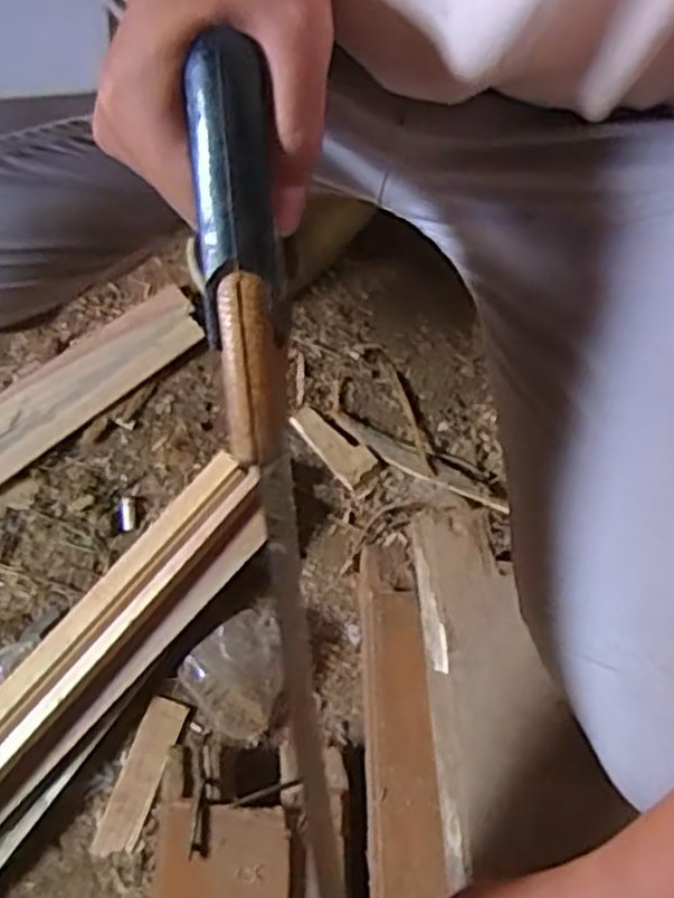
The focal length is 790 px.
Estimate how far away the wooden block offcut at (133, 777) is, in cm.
62.6
